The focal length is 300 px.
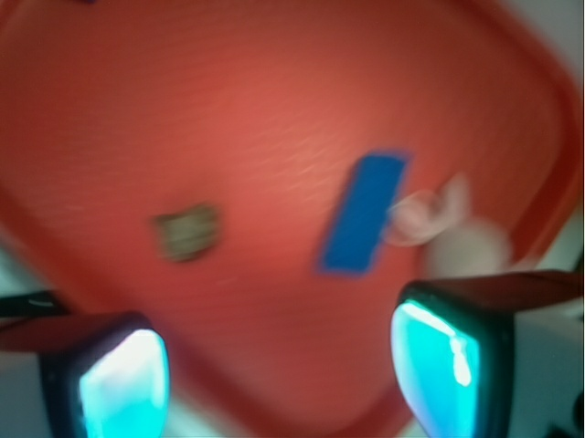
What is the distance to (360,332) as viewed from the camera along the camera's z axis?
0.629 feet

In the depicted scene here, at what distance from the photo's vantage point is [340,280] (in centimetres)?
19.2

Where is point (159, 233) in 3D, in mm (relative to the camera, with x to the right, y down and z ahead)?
(-76, 6, 191)

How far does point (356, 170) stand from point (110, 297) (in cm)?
17.6

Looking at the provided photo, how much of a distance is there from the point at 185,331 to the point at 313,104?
0.168m

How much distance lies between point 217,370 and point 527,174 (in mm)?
241

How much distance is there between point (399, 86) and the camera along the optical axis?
0.622 ft

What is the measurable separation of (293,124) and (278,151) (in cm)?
2.0

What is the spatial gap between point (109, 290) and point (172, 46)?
6.48 inches

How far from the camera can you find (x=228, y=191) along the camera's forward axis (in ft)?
0.628

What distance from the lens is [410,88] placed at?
0.622 feet

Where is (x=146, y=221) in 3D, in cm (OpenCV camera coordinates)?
(-8.4, -0.1, 19.2)

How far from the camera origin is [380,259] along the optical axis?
190 mm

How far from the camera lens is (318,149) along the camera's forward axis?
191 mm

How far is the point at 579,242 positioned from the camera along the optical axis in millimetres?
180

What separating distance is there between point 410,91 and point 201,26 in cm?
14.3

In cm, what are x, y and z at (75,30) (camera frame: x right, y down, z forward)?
(-14.1, -13.4, 19.2)

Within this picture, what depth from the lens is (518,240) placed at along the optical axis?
7.25 inches
